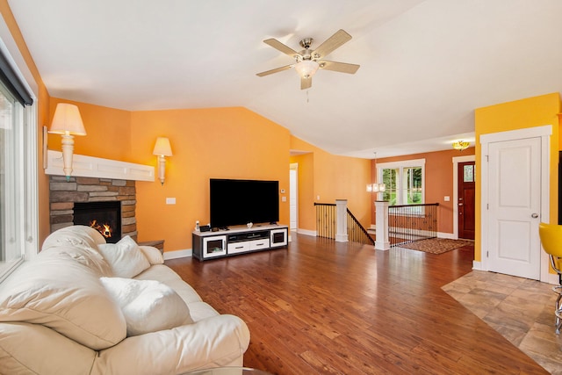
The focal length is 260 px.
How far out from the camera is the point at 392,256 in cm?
501

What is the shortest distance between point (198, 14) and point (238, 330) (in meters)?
2.34

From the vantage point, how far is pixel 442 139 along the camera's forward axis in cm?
548

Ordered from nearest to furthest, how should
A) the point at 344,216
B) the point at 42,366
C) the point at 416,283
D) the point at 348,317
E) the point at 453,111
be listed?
the point at 42,366, the point at 348,317, the point at 416,283, the point at 453,111, the point at 344,216

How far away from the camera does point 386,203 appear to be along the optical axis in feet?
18.1

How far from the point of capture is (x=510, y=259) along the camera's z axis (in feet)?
12.6

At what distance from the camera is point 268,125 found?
612 centimetres

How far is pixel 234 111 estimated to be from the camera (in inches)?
219

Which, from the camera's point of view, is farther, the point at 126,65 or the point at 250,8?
the point at 126,65

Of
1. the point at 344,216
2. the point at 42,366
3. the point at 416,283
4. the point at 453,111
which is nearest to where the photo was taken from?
the point at 42,366

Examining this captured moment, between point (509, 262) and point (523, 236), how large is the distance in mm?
427

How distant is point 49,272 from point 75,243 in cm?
101

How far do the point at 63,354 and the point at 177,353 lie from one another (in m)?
0.39

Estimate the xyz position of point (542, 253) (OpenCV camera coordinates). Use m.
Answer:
(3.60, 0.91, 3.59)

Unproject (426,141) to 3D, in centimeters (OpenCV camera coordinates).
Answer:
(324, -102, 581)

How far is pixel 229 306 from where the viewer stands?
2.86 meters

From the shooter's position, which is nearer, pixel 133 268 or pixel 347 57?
pixel 133 268

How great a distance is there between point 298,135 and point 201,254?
12.8ft

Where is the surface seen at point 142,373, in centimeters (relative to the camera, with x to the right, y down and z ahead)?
(-54, 73, 102)

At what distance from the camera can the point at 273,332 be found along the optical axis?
2330mm

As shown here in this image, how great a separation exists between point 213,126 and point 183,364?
4.74 meters

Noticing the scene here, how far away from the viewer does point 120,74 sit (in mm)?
2990

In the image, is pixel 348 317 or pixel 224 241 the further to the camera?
pixel 224 241
